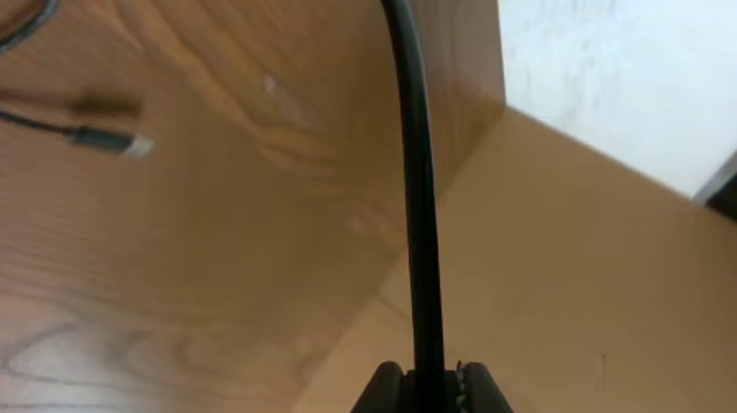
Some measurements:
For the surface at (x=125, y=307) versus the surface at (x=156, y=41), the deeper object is the surface at (x=125, y=307).
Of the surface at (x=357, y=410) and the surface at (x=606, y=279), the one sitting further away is the surface at (x=606, y=279).
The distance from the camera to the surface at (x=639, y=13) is 0.539 m.
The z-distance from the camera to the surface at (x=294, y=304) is 0.687 m.
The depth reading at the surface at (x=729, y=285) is 0.741 m.
